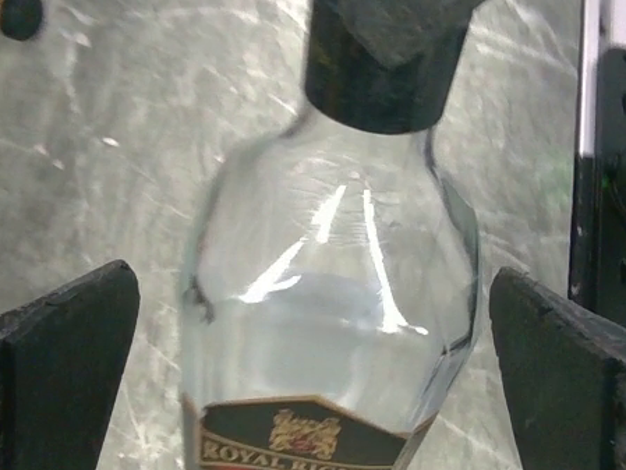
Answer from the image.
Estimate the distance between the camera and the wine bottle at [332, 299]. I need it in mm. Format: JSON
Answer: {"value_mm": 117}
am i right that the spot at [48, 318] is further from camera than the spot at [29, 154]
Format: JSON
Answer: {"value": false}
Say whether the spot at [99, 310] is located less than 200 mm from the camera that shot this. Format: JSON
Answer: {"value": true}
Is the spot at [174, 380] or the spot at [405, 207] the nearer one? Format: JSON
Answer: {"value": "spot at [405, 207]"}
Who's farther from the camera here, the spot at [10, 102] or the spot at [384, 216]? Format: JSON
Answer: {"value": "spot at [10, 102]"}
